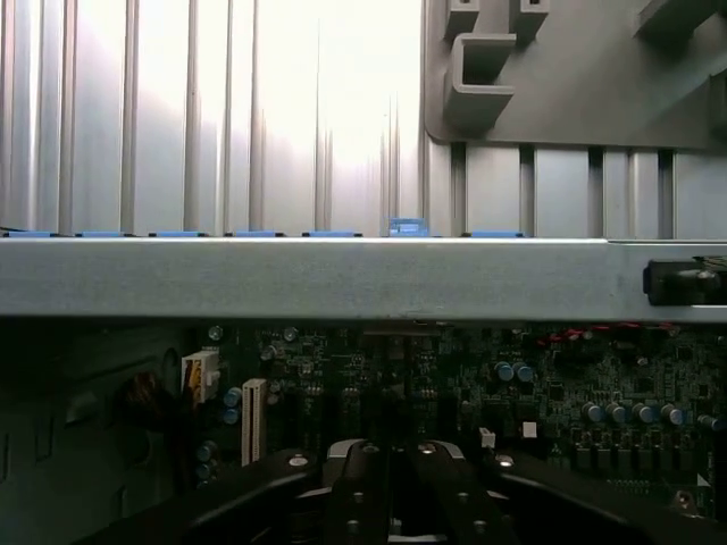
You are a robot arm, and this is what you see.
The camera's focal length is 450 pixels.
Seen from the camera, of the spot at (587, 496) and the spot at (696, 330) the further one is the spot at (696, 330).
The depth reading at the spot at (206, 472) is 9.4 inches.
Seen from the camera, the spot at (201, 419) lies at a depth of 9.6 inches.
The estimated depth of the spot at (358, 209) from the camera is 10.3 inches.
